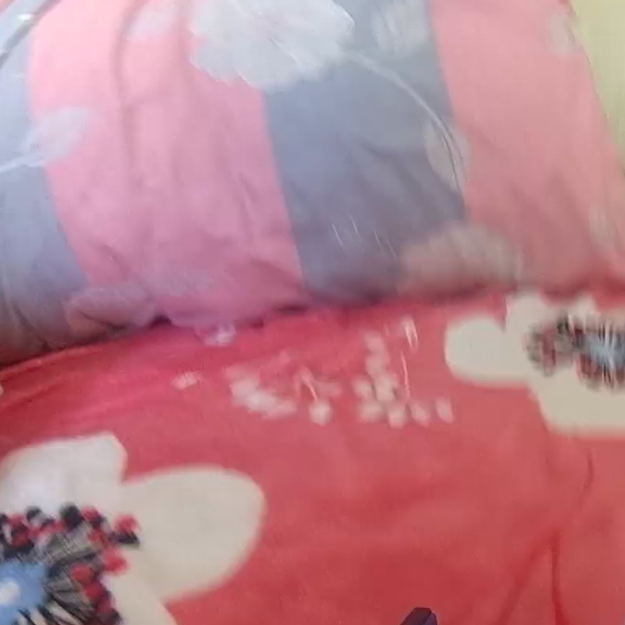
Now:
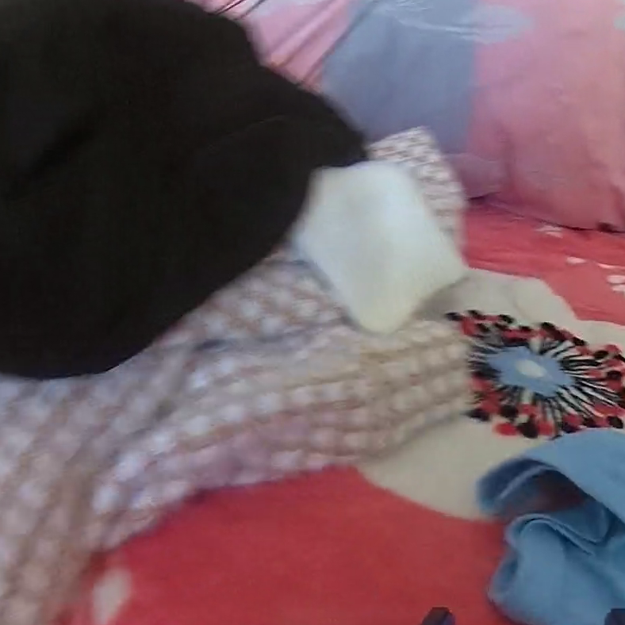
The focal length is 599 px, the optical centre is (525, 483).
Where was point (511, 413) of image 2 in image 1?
out of view
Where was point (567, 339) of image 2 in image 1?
[85, 523]
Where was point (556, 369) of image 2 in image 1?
[35, 582]
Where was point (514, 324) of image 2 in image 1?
[37, 519]
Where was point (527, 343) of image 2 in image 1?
[34, 546]
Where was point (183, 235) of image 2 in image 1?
out of view
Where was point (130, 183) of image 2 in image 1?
out of view
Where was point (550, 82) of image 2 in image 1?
[131, 170]
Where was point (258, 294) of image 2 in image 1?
out of view
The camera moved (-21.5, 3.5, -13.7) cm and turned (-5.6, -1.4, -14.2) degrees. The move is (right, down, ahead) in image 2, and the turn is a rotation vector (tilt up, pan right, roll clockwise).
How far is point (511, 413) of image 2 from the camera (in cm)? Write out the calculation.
Same point in image 1: out of view, so can't triangulate
Estimated depth: about 28.0 cm
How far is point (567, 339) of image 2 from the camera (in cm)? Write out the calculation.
Same point in image 1: (85, 523)
Lens distortion: too large to triangulate
Estimated depth: about 35.1 cm
